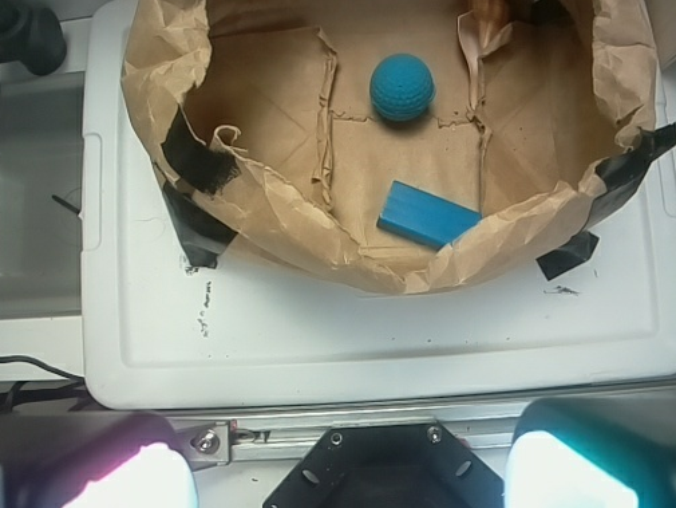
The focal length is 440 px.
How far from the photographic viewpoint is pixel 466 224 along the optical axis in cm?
28.0

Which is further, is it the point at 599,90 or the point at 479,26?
the point at 479,26

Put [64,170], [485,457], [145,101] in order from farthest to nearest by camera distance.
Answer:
1. [64,170]
2. [485,457]
3. [145,101]

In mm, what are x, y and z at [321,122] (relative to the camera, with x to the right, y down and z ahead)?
(-11, -88, 299)

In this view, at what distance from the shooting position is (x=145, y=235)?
0.972 feet

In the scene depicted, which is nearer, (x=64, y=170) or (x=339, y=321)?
(x=339, y=321)

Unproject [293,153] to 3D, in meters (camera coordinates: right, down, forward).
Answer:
(-0.029, -0.067, 0.299)

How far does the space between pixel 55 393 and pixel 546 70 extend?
1.347 ft

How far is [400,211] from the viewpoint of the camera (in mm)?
281

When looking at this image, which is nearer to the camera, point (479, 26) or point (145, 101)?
point (145, 101)

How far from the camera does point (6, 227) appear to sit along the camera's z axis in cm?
38.5

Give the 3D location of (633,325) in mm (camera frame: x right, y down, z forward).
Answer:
(195, 46, 280)

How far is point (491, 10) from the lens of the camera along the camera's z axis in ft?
0.926

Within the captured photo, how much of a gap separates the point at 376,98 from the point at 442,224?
8.9 cm

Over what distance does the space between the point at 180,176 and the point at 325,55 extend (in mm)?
172

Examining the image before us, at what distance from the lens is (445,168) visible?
0.984 feet

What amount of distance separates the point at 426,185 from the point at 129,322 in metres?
0.218

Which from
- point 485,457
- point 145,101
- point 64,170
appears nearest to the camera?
point 145,101

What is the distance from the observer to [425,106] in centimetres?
28.3

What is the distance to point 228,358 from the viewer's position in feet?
0.926

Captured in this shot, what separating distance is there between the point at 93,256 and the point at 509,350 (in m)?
0.283

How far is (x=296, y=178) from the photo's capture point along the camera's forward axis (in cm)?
29.4

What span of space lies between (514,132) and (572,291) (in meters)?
0.112
